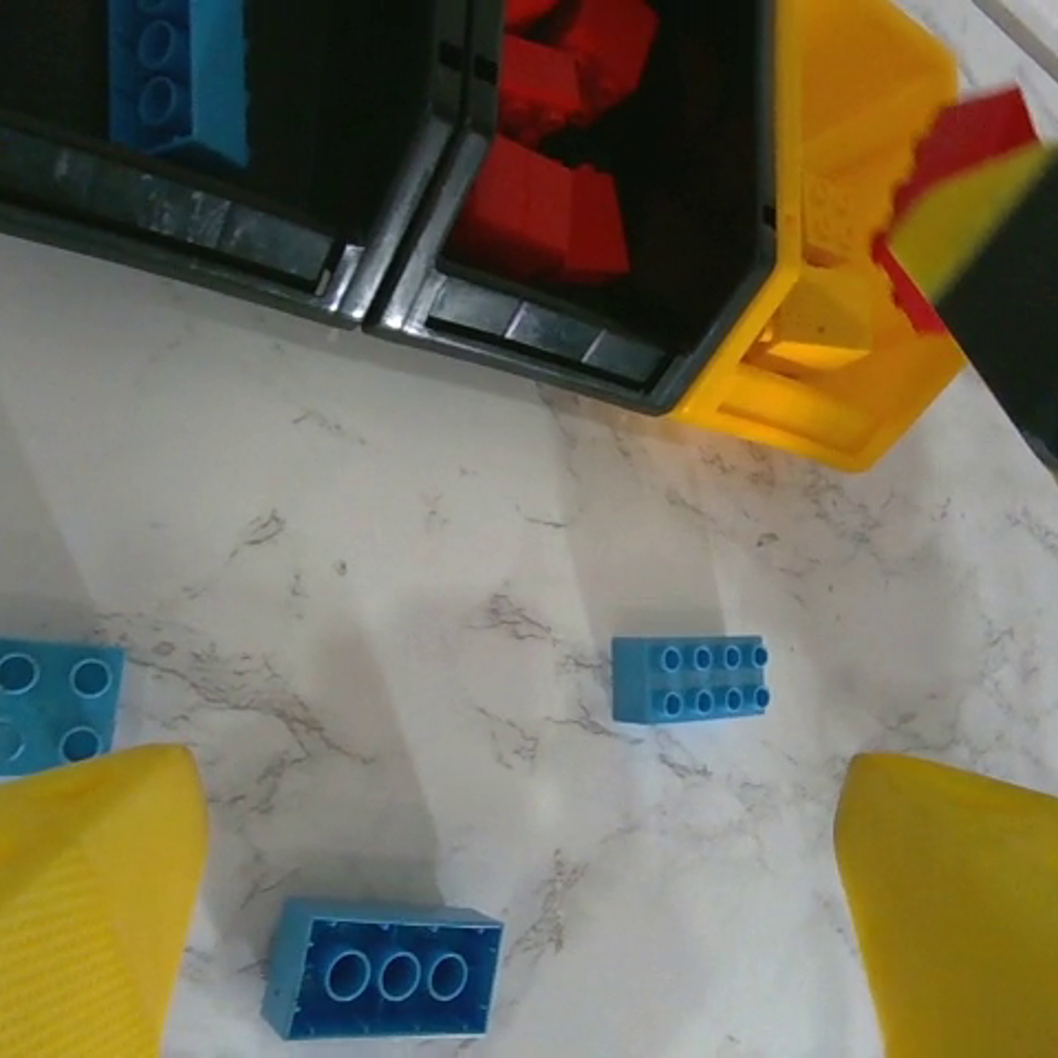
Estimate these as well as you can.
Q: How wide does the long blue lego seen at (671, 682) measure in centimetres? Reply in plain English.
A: The width of the long blue lego seen at (671, 682) is 3.0 cm.
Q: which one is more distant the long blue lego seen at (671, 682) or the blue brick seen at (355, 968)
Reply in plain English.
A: In this photo, of the long blue lego seen at (671, 682) and the blue brick seen at (355, 968), the more distant one is the long blue lego.
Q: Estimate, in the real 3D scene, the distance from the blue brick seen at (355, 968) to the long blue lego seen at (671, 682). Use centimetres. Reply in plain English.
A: The segment joining the blue brick seen at (355, 968) and the long blue lego seen at (671, 682) has a length of 14.3 cm.
